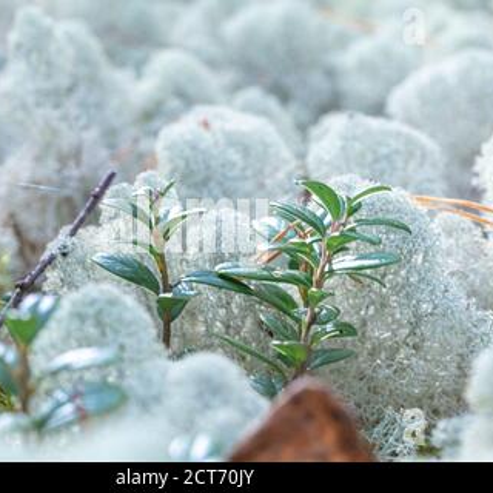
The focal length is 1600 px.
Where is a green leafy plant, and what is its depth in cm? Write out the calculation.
Pixel: (308, 275)
Endpoints: (258, 385), (342, 196)
Size in the image = √((342 - 258)² + (385 - 196)²) = 207 px
Actual size ≈ 4.6 cm
Distance from the camera = focal length · actual size / size in the image = 1600 · 4.6 / 207 = 35.6 cm
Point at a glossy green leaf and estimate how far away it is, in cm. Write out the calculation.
Pixel: (264, 275)
Endpoints: (216, 268), (311, 281)
Size in the image = √((311 - 216)² + (281 - 268)²) = 96 px
Actual size ≈ 2.1 cm
Distance from the camera = focal length · actual size / size in the image = 1600 · 2.1 / 96 = 35.0 cm
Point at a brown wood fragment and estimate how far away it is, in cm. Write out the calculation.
Pixel: (305, 430)
Endpoints: (234, 450), (355, 425)
Size in the image = √((355 - 234)² + (450 - 425)²) = 124 px
Actual size ≈ 2.2 cm
Distance from the camera = focal length · actual size / size in the image = 1600 · 2.2 / 124 = 28.4 cm
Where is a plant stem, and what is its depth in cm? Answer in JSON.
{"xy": [42, 267], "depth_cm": 36.5}
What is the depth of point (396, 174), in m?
0.457
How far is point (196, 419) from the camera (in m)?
0.295
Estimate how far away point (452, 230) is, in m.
0.403
